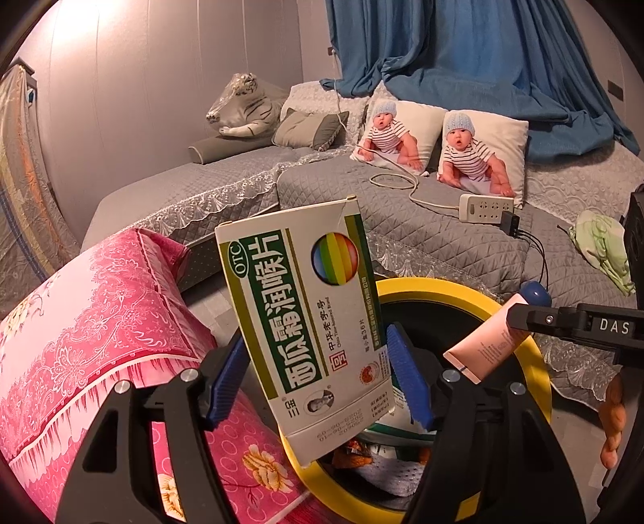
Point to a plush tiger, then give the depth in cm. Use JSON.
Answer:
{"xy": [246, 109], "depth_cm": 151.2}

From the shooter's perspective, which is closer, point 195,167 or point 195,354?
point 195,354

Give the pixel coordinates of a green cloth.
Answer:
(604, 246)

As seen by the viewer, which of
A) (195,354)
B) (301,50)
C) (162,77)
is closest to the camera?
(195,354)

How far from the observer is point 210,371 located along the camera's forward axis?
0.256ft

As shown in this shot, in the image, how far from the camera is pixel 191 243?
2.972 ft

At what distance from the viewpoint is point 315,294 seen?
10.0cm

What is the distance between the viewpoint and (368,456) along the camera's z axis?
0.826ft

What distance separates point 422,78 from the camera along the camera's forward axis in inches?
39.30

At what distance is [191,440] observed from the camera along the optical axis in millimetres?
45

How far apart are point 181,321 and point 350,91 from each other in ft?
5.18

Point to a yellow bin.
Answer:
(535, 363)

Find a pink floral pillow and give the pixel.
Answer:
[93, 335]

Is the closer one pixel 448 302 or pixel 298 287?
pixel 298 287

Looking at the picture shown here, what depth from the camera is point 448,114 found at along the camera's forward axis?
883 mm

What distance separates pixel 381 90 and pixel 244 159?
0.93m

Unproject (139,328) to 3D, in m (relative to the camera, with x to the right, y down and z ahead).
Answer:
(-0.205, 0.075, 0.214)

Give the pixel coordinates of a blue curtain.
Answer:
(463,44)

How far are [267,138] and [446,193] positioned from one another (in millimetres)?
1381

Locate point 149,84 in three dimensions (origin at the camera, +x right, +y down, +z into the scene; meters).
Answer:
(-1.206, -1.238, 1.060)

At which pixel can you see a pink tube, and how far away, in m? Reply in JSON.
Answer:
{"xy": [483, 343], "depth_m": 0.163}

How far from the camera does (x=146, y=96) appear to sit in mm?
1099

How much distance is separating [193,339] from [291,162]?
108.6cm
